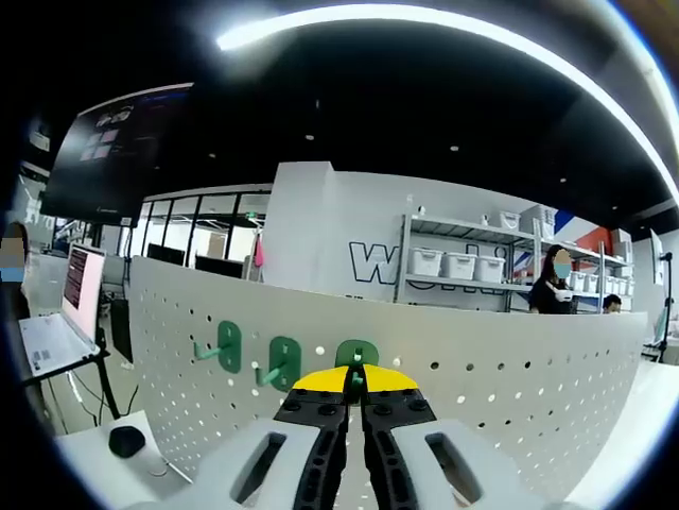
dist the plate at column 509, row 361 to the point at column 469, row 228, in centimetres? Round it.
234
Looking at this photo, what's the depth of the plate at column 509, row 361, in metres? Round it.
0.12
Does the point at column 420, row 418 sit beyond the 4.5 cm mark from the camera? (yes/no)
yes
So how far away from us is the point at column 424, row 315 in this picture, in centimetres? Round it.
13
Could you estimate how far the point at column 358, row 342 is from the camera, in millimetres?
124
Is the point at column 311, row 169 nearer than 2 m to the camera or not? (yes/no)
no
